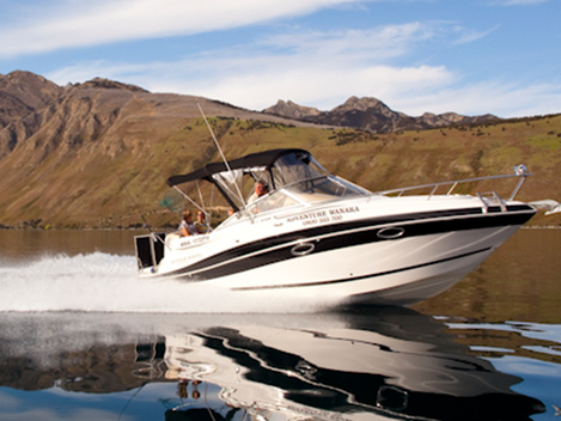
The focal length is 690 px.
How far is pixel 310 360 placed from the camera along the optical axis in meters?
10.7

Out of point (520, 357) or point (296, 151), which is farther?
point (296, 151)

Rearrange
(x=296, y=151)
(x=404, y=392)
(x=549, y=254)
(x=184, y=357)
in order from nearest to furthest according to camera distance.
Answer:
(x=404, y=392)
(x=184, y=357)
(x=296, y=151)
(x=549, y=254)

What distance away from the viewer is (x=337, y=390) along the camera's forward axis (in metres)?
8.91

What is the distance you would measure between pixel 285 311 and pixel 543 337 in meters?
5.46

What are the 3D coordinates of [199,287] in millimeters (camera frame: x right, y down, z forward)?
(-2026, 1913, 16928)

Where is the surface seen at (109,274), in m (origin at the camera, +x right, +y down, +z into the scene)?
(-5.64, 2.12, 22.18)

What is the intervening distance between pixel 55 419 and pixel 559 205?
11082mm

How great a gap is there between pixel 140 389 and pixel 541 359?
6127mm

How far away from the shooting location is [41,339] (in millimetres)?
11995

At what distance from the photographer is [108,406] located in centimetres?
801

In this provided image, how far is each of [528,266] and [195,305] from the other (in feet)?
57.4

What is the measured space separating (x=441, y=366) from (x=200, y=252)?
25.9 feet

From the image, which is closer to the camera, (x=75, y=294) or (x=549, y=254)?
(x=75, y=294)

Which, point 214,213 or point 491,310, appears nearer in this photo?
point 491,310

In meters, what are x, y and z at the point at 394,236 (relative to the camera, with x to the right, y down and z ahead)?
(2.28, 0.53, 14.50)

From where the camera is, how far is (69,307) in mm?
15936

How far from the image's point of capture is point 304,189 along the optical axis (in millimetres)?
15824

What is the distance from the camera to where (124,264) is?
2682 centimetres

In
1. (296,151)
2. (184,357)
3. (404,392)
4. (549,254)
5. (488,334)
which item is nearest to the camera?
(404,392)

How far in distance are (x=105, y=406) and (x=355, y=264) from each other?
8044mm

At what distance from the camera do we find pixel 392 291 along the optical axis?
15483 millimetres

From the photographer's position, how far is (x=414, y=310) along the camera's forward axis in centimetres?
1668
